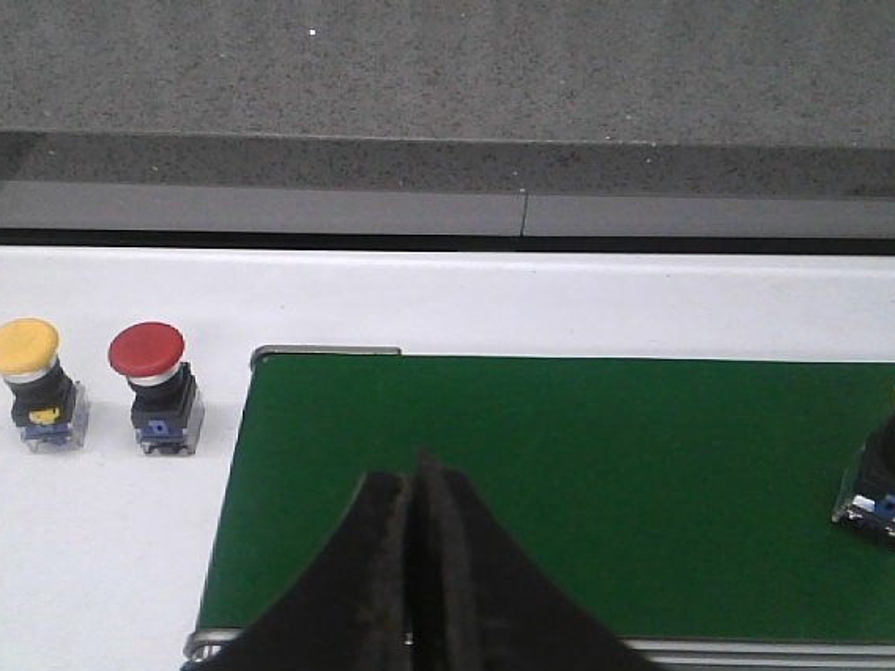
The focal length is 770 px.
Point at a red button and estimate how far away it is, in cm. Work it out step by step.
Location: (145, 350)
Edge pixels: (109, 349), (183, 349)
Size in pixels = 183 - 109 = 74 px
Actual size: about 3.8 cm
Depth = focal length * actual size / size in pixels = 770 * 3.8 / 74 = 39.5 cm
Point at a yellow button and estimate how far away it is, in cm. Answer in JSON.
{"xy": [22, 345], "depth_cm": 40.3}
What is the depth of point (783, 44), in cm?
59.9
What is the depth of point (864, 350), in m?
0.502
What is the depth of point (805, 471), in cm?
35.7
